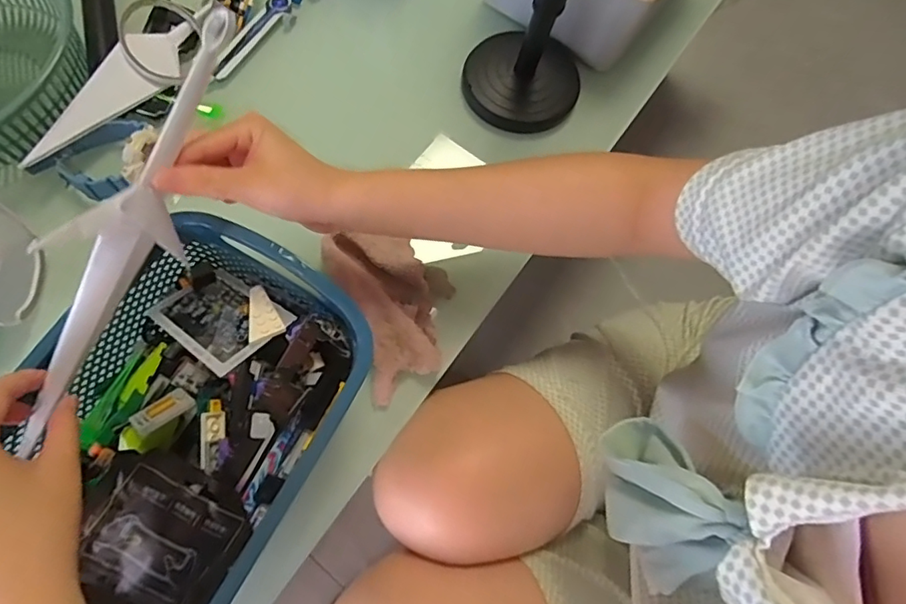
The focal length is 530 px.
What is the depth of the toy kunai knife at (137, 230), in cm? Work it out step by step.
Edges: (221, 5), (22, 458)
Actual size across the line of sight ≈ 27.6 cm
Size in the image = sqrt((221 - 22)^2 + (458 - 5)^2) = 495 px
Depth = focal length * actual size / size in the image = 530 * 27.6 / 495 = 29.6 cm
